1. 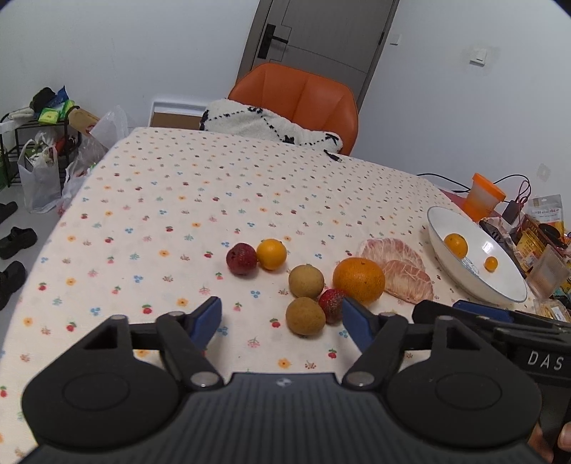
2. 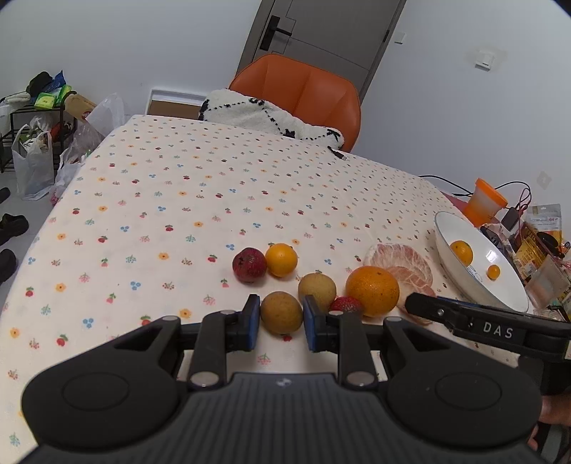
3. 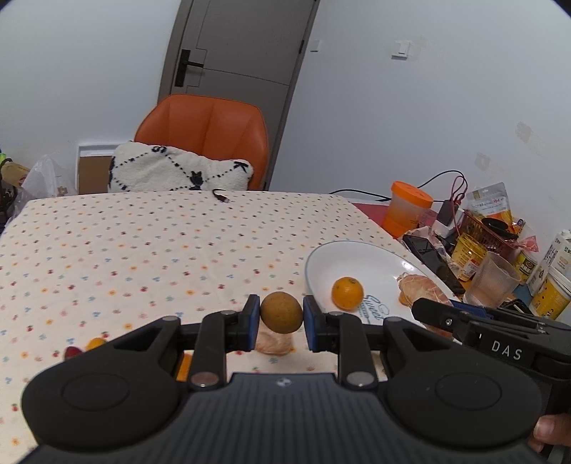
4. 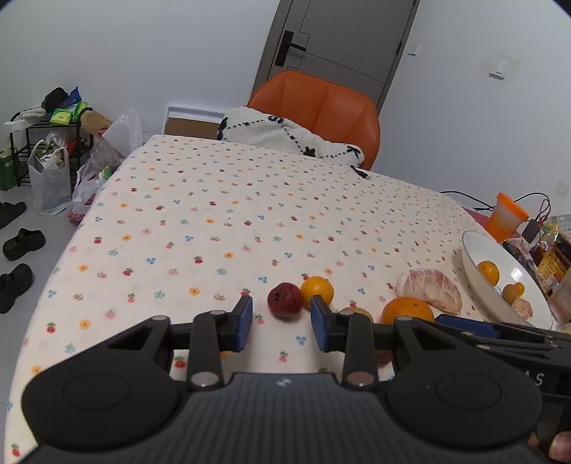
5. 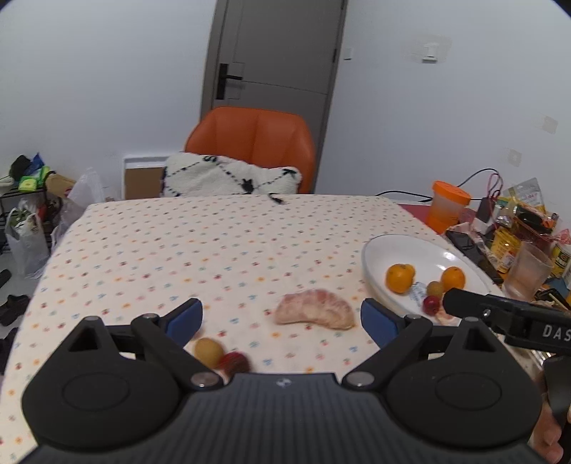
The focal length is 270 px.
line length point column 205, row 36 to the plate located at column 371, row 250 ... 63.3 in
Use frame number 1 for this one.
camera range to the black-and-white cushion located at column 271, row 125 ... 31.8 in
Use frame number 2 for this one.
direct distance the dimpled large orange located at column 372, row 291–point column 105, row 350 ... 6.7 in
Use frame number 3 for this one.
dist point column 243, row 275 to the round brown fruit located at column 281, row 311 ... 7.4 in
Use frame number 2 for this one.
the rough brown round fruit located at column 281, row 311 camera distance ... 5.9 in
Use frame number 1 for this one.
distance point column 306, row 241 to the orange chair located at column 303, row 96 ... 32.3 in
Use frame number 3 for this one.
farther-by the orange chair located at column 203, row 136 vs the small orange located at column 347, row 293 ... 23.0 in
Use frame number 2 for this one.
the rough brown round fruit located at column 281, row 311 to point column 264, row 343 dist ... 1.0 in
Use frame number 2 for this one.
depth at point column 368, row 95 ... 62.5 in
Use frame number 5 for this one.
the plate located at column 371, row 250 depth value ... 14.1 in
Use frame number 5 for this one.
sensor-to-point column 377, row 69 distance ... 48.0 in
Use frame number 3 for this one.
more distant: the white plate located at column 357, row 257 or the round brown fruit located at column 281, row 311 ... The white plate
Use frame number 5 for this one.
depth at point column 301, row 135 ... 35.6 in
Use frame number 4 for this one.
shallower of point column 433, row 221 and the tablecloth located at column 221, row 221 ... The tablecloth located at column 221, row 221
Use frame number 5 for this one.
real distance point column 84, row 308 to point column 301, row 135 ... 33.9 in
